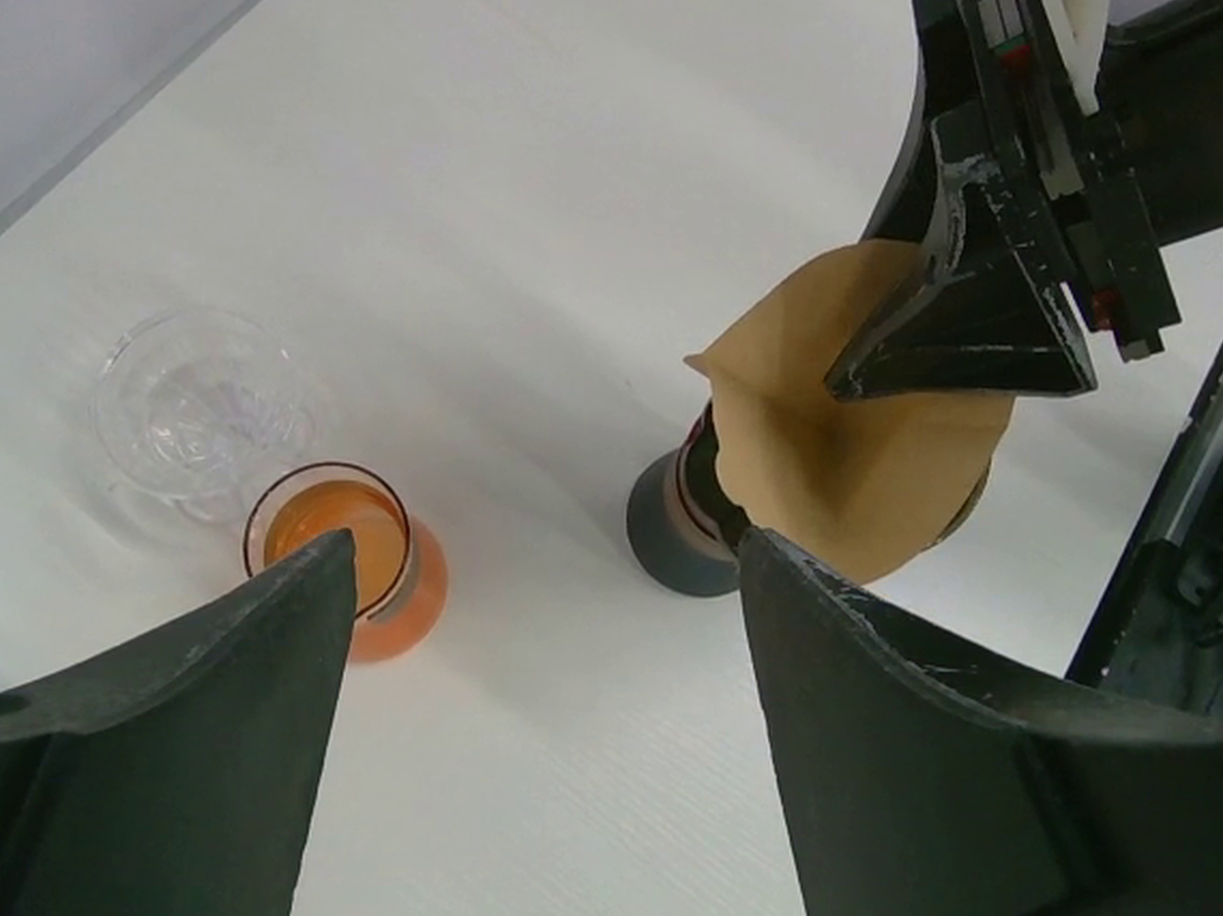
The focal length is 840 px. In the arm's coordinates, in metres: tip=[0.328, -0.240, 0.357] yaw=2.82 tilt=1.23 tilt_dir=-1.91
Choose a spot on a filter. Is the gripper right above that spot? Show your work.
Filter: at (831, 440)
Where the gripper would land: (524, 685)
Error right in the image ≈ 0.111 m
Error up in the image ≈ 0.073 m
Image right, in the arm's axes = (cos(yaw), sin(yaw)) = (cos(2.82), sin(2.82)) = (-0.949, 0.316)
Image up, in the arm's axes = (-sin(yaw), cos(yaw)) = (-0.316, -0.949)
Move = error right · image right + error up · image up = 0.111 · (-0.949, 0.316) + 0.073 · (-0.316, -0.949) = (-0.128, -0.034) m
Goal = tip + move = (0.328, -0.240) + (-0.128, -0.034) = (0.200, -0.274) m
Distance to move = √((-0.128)² + (-0.034)²) = 0.132 m
Lined up (within 0.02 m)? 0.132 ≥ 0.02, so no
